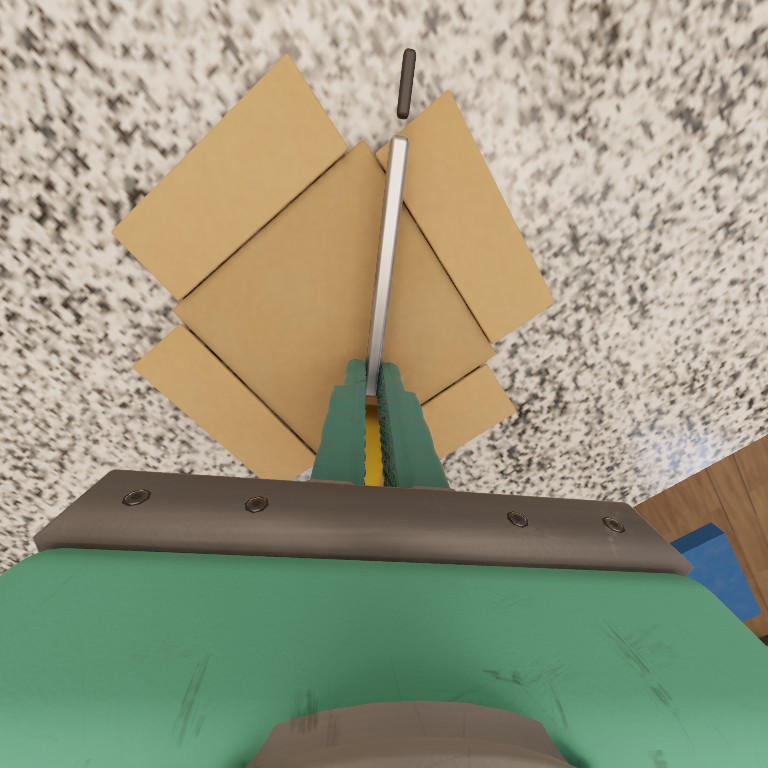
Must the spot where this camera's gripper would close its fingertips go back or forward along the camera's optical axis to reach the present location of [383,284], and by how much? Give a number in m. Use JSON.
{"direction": "back", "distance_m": 0.030}

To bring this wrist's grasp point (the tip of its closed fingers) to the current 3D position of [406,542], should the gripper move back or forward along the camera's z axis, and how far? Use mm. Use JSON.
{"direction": "back", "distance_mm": 144}

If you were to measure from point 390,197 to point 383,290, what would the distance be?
0.046 metres

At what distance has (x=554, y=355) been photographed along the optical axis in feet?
0.788

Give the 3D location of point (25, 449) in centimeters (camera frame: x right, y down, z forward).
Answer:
(-27.7, 5.1, 24.6)

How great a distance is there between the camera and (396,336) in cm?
22.4

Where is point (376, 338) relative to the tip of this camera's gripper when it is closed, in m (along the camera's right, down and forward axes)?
(0.004, -0.023, -0.019)

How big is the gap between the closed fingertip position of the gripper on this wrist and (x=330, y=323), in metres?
0.048

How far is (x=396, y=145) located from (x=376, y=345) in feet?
0.327

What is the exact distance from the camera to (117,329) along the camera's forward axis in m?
0.215

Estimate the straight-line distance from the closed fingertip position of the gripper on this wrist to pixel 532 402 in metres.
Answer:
0.137

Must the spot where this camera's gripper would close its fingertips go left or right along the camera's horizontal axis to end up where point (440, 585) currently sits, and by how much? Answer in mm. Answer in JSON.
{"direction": "right", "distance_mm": 18}

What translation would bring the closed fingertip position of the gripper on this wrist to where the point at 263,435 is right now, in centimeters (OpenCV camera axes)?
(-8.5, 4.3, 3.7)

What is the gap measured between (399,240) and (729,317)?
25.2 cm

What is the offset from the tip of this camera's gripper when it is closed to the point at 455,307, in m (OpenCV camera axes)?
(0.057, -0.049, 0.010)

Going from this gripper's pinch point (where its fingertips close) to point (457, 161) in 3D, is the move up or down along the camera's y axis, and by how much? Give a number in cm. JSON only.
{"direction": "up", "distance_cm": 12.4}

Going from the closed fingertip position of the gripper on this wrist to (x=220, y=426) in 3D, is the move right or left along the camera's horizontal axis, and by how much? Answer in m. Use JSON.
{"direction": "left", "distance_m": 0.115}

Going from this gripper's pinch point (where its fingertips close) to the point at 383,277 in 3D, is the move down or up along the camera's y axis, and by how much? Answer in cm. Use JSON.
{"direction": "up", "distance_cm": 5.5}

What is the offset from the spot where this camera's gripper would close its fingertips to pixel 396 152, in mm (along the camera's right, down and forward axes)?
(14, -108, -54)

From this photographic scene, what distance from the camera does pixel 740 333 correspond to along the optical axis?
24.2 centimetres
